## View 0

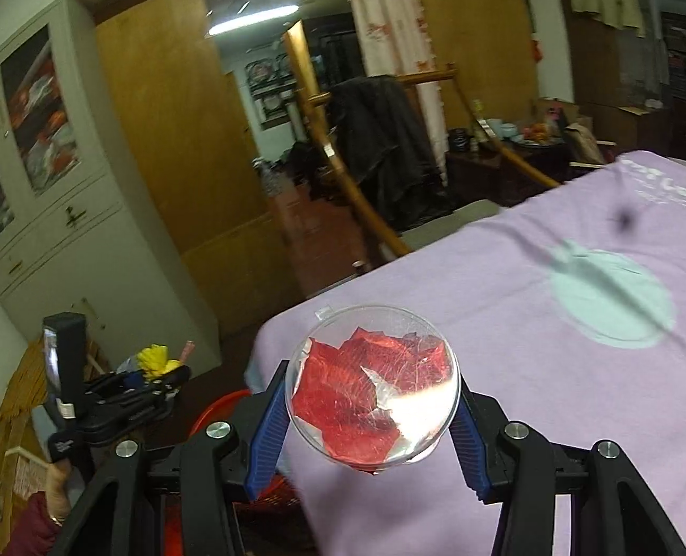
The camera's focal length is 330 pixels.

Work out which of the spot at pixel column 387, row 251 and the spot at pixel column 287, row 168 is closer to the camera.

the spot at pixel column 387, row 251

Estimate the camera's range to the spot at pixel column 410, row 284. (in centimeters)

35.2 centimeters

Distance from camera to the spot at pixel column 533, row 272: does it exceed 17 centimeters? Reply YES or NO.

YES

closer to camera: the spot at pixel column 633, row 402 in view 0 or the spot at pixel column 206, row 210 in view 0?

the spot at pixel column 633, row 402 in view 0

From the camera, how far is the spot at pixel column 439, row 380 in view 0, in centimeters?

9.7 centimeters

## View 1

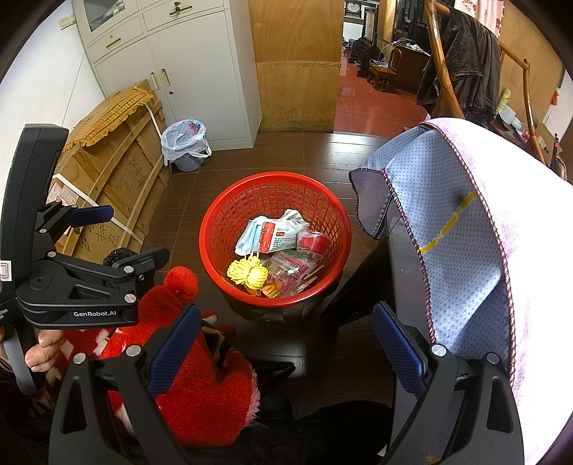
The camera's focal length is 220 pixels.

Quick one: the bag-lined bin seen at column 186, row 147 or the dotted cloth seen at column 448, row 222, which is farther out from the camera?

the bag-lined bin

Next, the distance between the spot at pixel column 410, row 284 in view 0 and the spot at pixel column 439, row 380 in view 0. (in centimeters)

26.0 centimeters

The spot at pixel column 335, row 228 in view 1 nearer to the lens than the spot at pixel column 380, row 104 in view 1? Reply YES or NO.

YES

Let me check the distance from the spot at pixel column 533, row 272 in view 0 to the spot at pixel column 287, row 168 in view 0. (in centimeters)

400.0 centimeters

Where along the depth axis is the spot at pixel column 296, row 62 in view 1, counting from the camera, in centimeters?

90.8 centimeters

